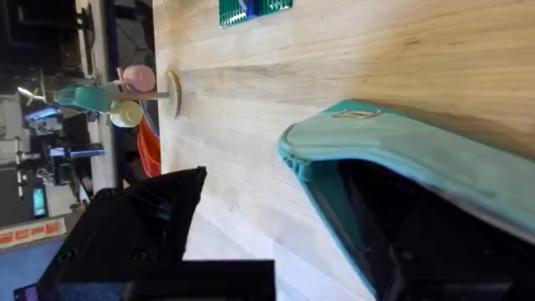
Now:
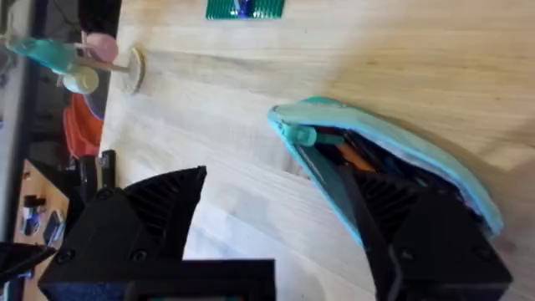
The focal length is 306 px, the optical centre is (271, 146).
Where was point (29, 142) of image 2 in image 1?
[125, 162]
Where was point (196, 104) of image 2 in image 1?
[227, 122]
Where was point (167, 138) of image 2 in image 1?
[210, 160]
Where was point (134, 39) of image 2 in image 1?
[168, 62]
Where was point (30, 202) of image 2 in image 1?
hidden
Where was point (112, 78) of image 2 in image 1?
[158, 104]
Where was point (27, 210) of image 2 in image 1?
hidden
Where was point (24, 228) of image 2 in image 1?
hidden
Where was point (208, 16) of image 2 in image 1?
[222, 23]
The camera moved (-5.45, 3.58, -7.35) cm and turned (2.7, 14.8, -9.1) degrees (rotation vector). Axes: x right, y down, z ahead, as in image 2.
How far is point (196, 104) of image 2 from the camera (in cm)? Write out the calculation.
Same point in image 1: (227, 122)
Lens distortion: small
Without the rotation = (227, 122) rotated by (-2.7, -14.8, 9.1) degrees = (146, 122)
Parallax in x = 146 - 196 = -50 px
Pixels from centre = 146 - 271 = -125 px
Depth = (focal length * move right - pixels from centre * move ahead) / parallax = (306 * (-5.45) - (-125) * (-7.35)) / (-50) = (-1667.7 - 918.75) / (-50) = -2586.45 / (-50) = 51.7 cm
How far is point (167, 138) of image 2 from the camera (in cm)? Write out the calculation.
Same point in image 1: (210, 160)
Lens distortion: small
Without the rotation = (210, 160) rotated by (-2.7, -14.8, 9.1) degrees = (118, 159)
Parallax in x = 118 - 167 = -49 px
Pixels from centre = 118 - 271 = -153 px
Depth = (focal length * move right - pixels from centre * move ahead) / parallax = (306 * (-5.45) - (-153) * (-7.35)) / (-49) = (-1667.7 - 1124.55) / (-49) = -2792.25 / (-49) = 57.0 cm
